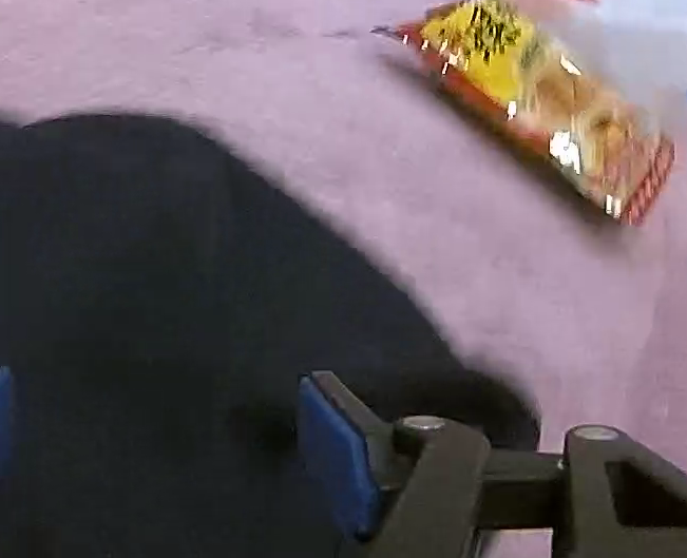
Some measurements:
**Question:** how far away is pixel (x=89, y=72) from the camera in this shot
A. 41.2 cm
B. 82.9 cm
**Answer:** A. 41.2 cm

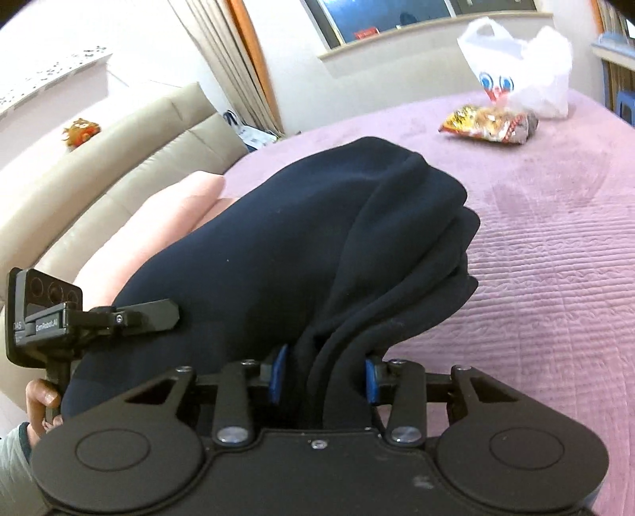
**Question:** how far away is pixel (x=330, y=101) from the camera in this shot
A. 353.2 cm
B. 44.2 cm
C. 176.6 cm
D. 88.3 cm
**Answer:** C. 176.6 cm

